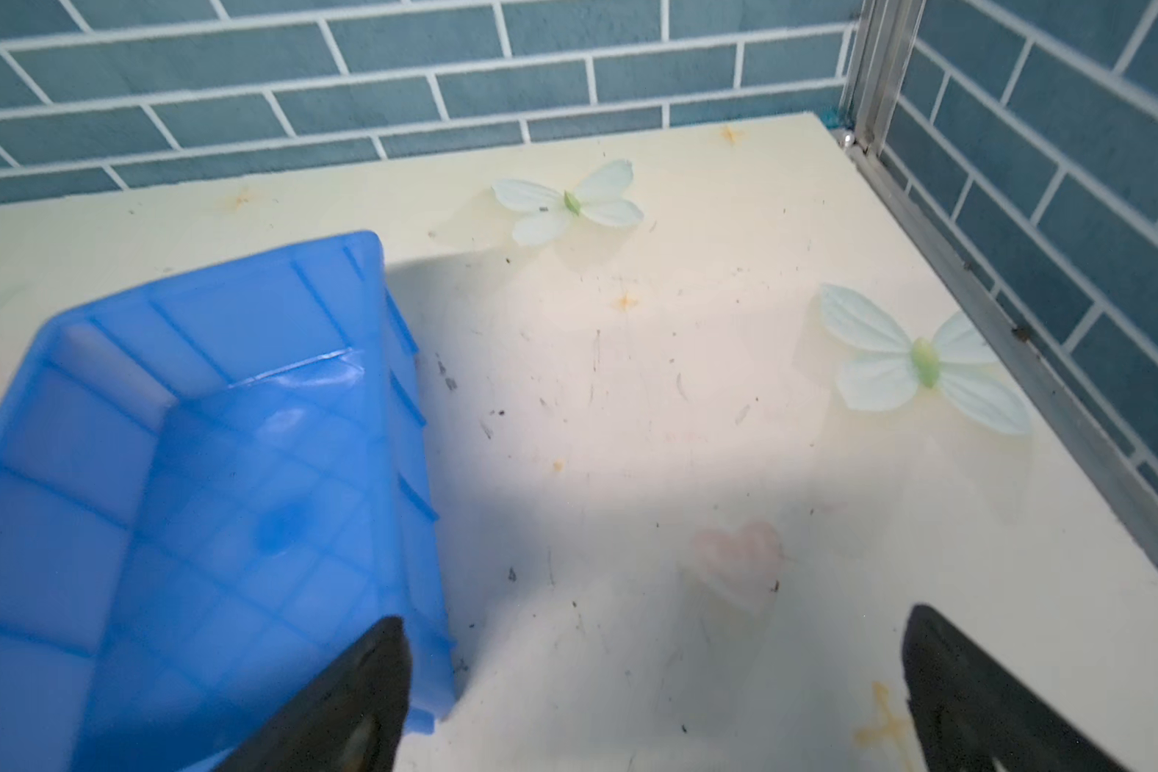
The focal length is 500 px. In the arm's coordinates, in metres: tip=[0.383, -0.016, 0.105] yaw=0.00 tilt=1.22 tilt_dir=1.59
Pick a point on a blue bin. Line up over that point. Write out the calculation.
Blue bin: at (183, 531)
Spot straight below the gripper: (657, 722)
Gap right in the image ~ -0.198 m
Gap up in the image ~ 0.063 m
Image right, in the arm's axes = (cos(yaw), sin(yaw)) = (cos(0.00), sin(0.00)) = (1.000, 0.000)
Image up, in the arm's axes = (-sin(yaw), cos(yaw)) = (0.000, 1.000)
Move = gap right * image right + gap up * image up = -0.198 * (1.000, 0.000) + 0.063 * (0.000, 1.000) = (-0.198, 0.063) m
New position = tip + move = (0.383, -0.016) + (-0.198, 0.063) = (0.185, 0.047) m
Distance to move = sqrt((-0.198)**2 + 0.063**2) = 0.208 m
Lined up before moving (within 0.02 m)? 0.208 >= 0.02, so no
